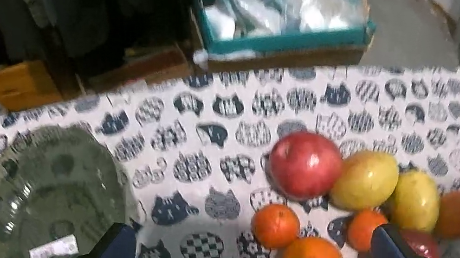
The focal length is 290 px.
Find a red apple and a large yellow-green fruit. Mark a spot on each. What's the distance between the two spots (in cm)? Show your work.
Red apple: pixel (303, 161), depth ≈ 26.1 cm
Large yellow-green fruit: pixel (368, 180), depth ≈ 26.3 cm
Offset in the image plane ≈ 7.0 cm
Depth offset = 26.3 − 26.1 = 0.2 cm
Straight-line distance = √(offset in the image plane² + depth offset²) = √(7.0² + 0.2²) = 7.0 cm
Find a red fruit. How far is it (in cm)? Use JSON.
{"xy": [422, 242], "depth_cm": 22.4}
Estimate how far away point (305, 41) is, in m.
0.509
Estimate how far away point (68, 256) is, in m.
0.253
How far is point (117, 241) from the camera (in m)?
0.094
